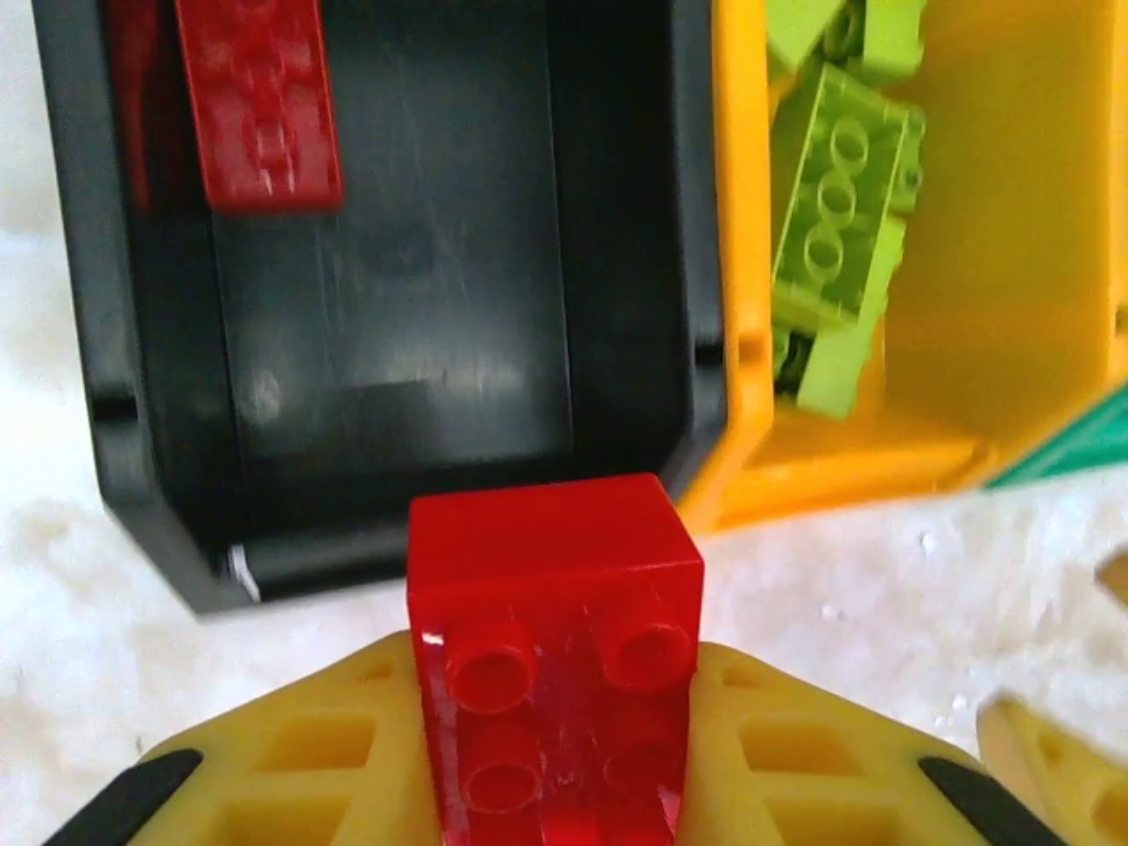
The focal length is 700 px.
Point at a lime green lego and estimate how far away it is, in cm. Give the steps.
Location: (839, 136)
Edges: (847, 74), (847, 328)
Size in the image = 328 - 74 = 254 px
Physical size ≈ 6.9 cm
Distance from the camera = focal length × physical size / size in the image = 700 × 6.9 / 254 = 19.0 cm
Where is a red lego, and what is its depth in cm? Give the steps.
Location: (554, 594)
Edges: (416, 660), (695, 660)
Size in the image = 695 - 416 = 279 px
Physical size ≈ 3.0 cm
Distance from the camera = focal length × physical size / size in the image = 700 × 3.0 / 279 = 7.5 cm
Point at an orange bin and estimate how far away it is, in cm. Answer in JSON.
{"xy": [1000, 342], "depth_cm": 21.0}
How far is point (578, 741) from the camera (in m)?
0.079
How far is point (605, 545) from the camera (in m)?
0.076
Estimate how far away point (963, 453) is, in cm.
21.5
